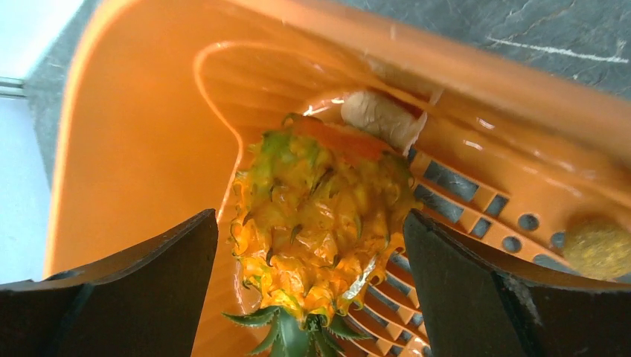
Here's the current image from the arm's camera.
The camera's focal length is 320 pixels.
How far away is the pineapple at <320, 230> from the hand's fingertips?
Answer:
1.0 cm
